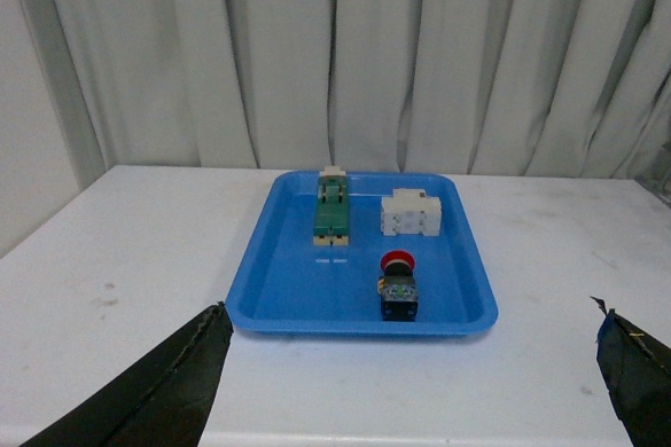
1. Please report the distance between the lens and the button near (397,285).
44.9 cm
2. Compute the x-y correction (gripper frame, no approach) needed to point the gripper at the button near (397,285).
right: 2.2 cm, down: 21.7 cm
